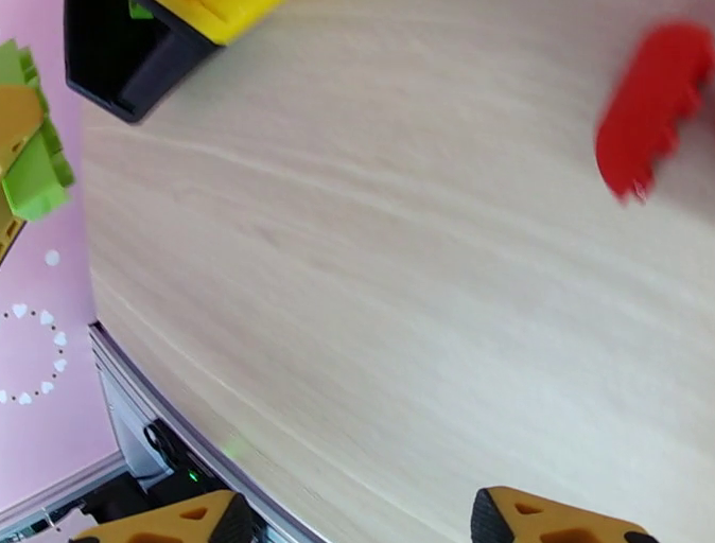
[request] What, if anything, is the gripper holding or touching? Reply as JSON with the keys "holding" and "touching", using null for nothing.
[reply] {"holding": null, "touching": null}
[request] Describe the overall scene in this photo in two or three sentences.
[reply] A robot's wrist camera or a hand-held gripper looks over a pale, wood-grain tabletop, with two orange and black gripper fingers at the bottom edge. A blurry red object with a bumpy side is at the upper right, while a black container with a yellow part and some green and orange pieces are at the upper left. Beyond the table's edge there is a pink surface with a ring of small white hearts and some dark equipment.
[request] Please compute the straight-line distance between the red bricks located at x=652, y=106 and the spot at x=33, y=227. [centimeters] Digits only.
[reply] 62.9
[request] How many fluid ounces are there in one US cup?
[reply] 8 fluid ounces
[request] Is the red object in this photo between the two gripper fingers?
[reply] No, the red object is away from the fingers, near the upper right of the photo.
